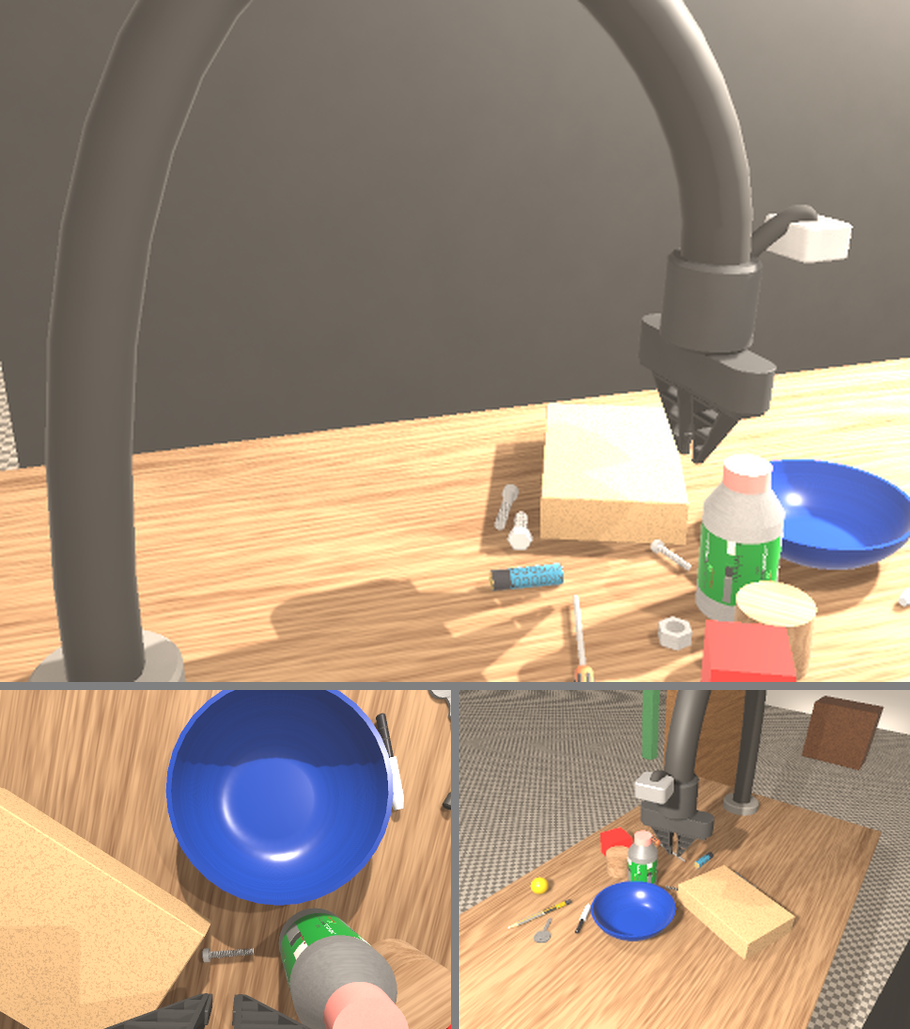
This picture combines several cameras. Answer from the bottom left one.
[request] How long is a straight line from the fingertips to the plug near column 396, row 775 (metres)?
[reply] ~0.18 m
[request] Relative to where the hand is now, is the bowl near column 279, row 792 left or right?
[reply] right
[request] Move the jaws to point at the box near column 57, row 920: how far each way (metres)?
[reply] 0.10 m to the left and 0.03 m up
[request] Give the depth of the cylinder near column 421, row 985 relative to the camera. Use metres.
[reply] ~0.19 m
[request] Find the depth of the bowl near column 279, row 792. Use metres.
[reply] ~0.21 m
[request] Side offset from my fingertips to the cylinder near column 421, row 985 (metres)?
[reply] 0.11 m to the right
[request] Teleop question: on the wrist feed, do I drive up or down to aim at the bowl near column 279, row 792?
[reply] up
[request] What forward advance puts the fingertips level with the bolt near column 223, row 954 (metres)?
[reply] ~0.08 m
